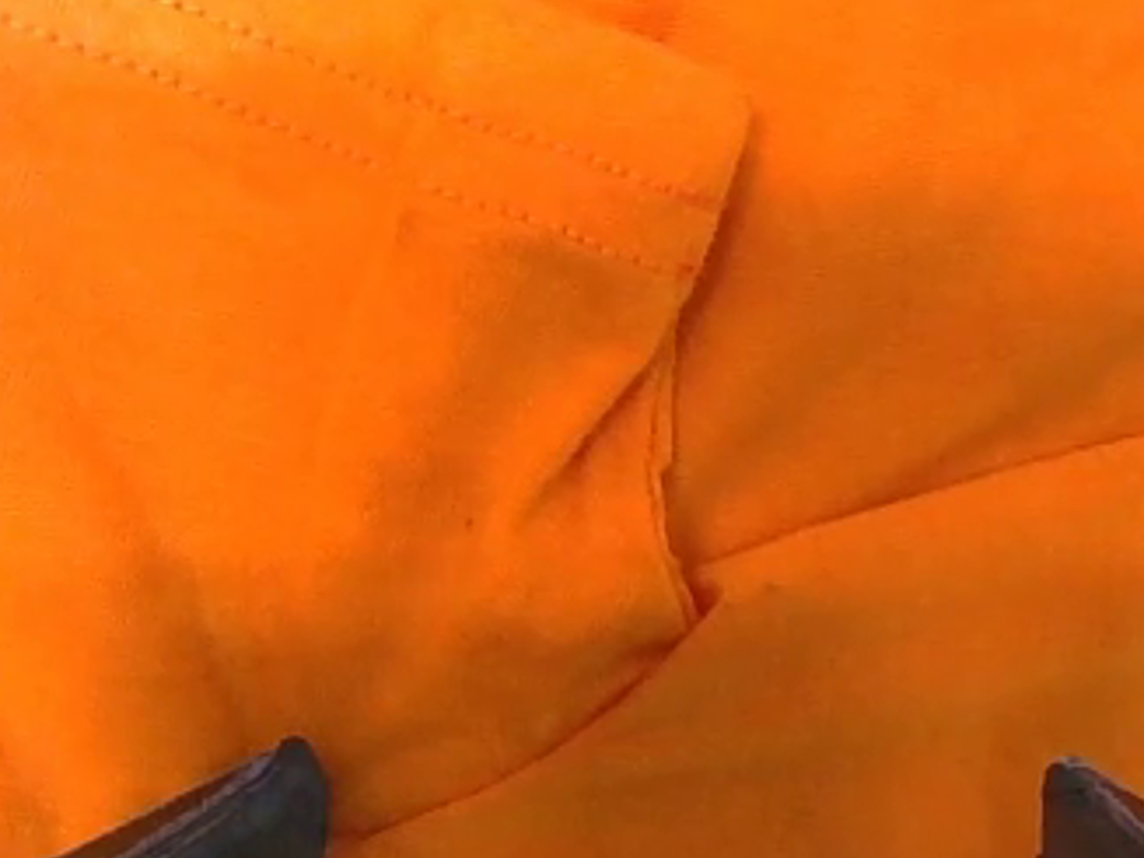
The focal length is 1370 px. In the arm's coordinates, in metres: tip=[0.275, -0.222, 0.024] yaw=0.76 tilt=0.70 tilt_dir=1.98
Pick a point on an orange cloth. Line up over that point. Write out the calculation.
Orange cloth: at (704, 320)
Going straight down, the gripper lands at: (651, 759)
Gap right in the image ~ 0.007 m
Gap up in the image ~ 0.050 m
Image right, in the arm's axes = (cos(yaw), sin(yaw)) = (cos(0.76), sin(0.76)) = (0.725, 0.689)
Image up, in the arm's axes = (-sin(yaw), cos(yaw)) = (-0.689, 0.725)
Move = gap right * image right + gap up * image up = 0.007 * (0.725, 0.689) + 0.050 * (-0.689, 0.725) = (-0.029, 0.041) m
Target = tip + move = (0.275, -0.222) + (-0.029, 0.041) = (0.246, -0.181) m
Distance to move = sqrt((-0.029)**2 + 0.041**2) = 0.050 m
Lined up already (within 0.02 m)? 0.050 >= 0.02, so no
